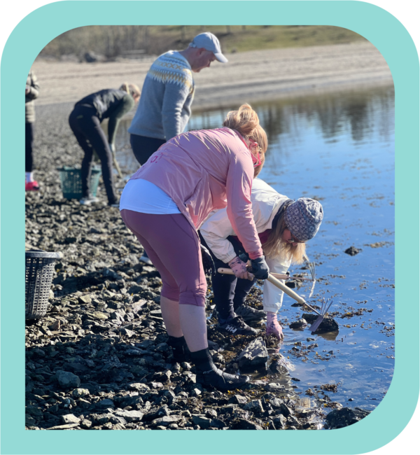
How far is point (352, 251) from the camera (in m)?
5.570
